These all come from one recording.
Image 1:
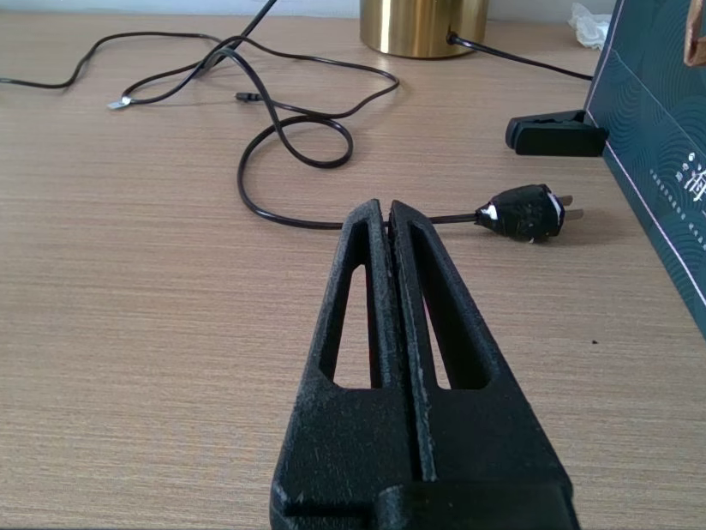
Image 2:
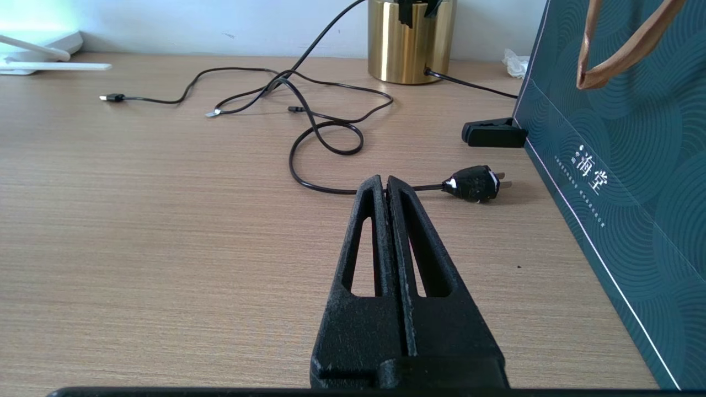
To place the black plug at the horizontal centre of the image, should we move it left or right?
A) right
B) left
B) left
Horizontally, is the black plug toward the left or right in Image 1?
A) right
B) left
A) right
